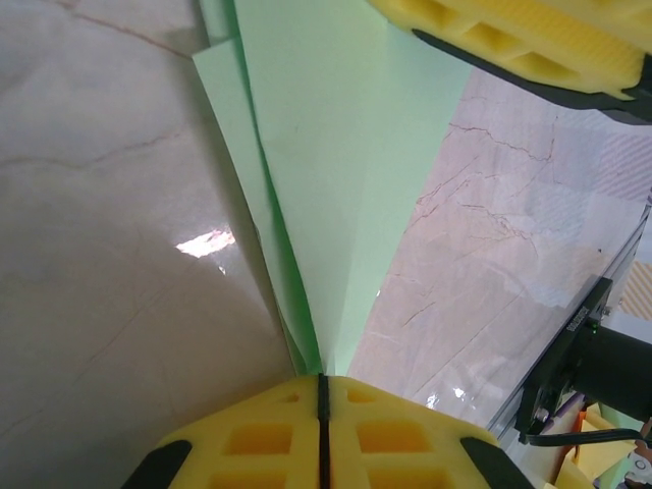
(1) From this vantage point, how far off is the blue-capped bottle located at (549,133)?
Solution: The camera can't see the blue-capped bottle from here.
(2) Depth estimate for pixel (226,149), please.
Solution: 0.064 metres
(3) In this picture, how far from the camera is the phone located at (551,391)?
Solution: I don't see a phone.
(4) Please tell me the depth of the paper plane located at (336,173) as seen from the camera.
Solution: 0.083 metres
